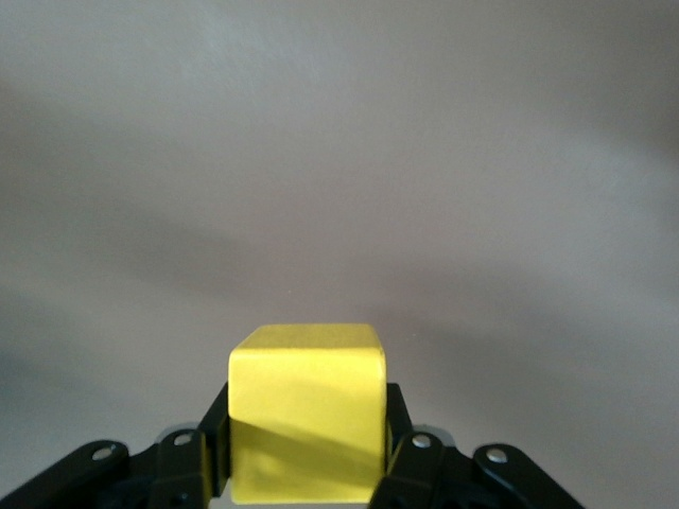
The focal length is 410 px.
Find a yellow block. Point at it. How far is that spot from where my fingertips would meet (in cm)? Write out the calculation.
Where the fingertips would meet: at (315, 405), depth ≈ 16.4 cm
Yellow block: at (308, 384), depth ≈ 12.6 cm
Forward = object depth − fingertip depth = 12.6 − 16.4 = -3.8 cm
Right of the fingertips ≈ 0.0 cm
Down from the fingertips ≈ -2.0 cm
Total distance = √(forward² + right² + down²) = √((-3.8)² + 0.0² + (-2.0)²) = 4.3 cm
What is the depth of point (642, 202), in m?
0.32
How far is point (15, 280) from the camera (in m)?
0.39
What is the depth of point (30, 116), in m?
0.35
